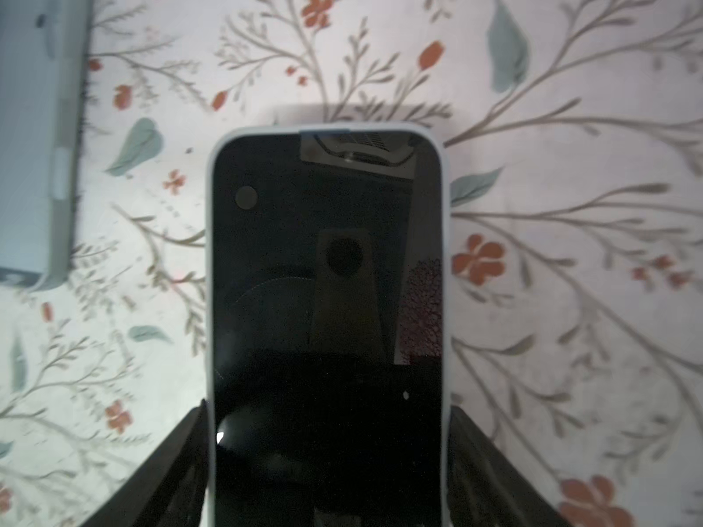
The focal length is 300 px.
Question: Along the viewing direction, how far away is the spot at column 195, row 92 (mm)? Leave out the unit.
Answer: 122

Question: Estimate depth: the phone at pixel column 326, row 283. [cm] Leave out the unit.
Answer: 9.2

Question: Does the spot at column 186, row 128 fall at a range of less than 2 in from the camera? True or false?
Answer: False.

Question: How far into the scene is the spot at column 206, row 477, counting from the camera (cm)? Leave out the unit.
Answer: 8.8

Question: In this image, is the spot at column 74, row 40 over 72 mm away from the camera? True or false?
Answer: True.

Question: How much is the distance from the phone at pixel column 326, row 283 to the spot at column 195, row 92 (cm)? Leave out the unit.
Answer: 10.2

